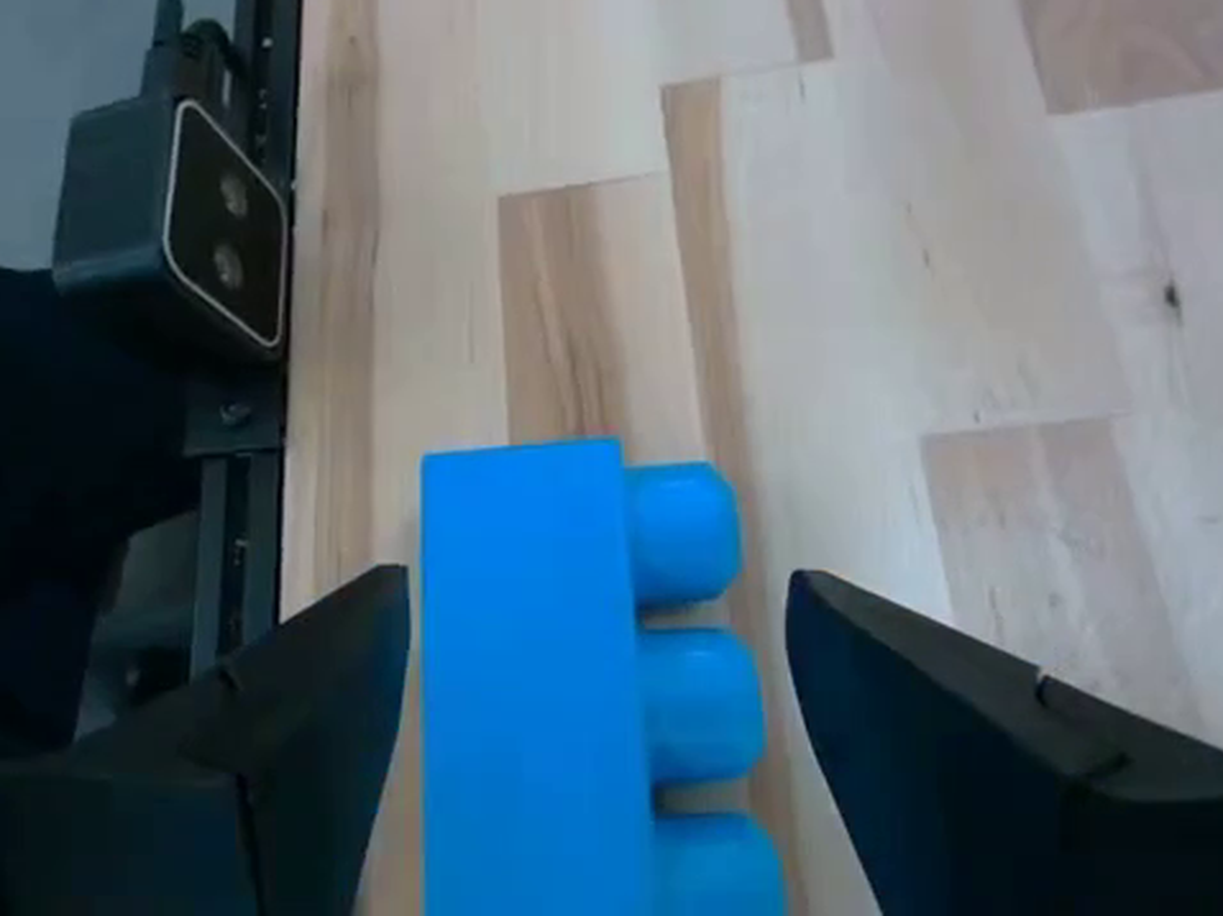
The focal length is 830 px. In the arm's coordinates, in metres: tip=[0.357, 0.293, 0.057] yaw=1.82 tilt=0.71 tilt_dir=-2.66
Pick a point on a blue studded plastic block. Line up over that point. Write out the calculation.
Blue studded plastic block: at (587, 710)
Spot straight below the gripper: (625, 634)
Offset right in the image ~ -0.007 m
Offset up in the image ~ -0.013 m
Image right, in the arm's axes = (cos(yaw), sin(yaw)) = (cos(1.82), sin(1.82)) = (-0.247, 0.969)
Image up, in the arm's axes = (-sin(yaw), cos(yaw)) = (-0.969, -0.247)
Move = offset right * image right + offset up * image up = -0.007 * (-0.247, 0.969) + (-0.013) * (-0.969, -0.247) = (0.014, -0.004) m
New position = tip + move = (0.357, 0.293) + (0.014, -0.004) = (0.371, 0.289) m
Length of the move = sqrt(0.014**2 + (-0.004)**2) = 0.015 m
Lined up before the move (within 0.02 m)? 0.015 < 0.02, so yes
